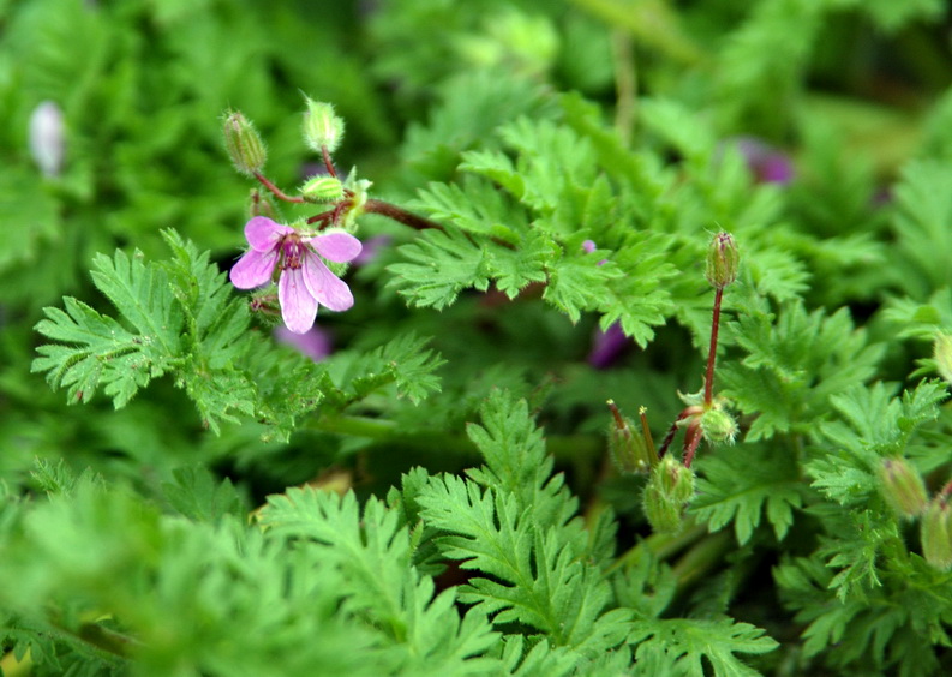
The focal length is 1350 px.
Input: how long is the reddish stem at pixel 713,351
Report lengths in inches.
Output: Best guess, 0.5 inches.
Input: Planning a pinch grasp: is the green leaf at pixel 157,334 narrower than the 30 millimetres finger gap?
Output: yep
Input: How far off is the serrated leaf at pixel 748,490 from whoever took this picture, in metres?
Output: Close to 0.136 metres.
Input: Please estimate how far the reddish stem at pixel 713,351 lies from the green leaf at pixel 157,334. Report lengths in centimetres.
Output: I get 5.4 centimetres.
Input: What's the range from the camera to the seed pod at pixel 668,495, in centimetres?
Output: I'd estimate 12.9 centimetres.
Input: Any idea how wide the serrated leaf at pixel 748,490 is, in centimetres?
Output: I'd put it at 1.1 centimetres.
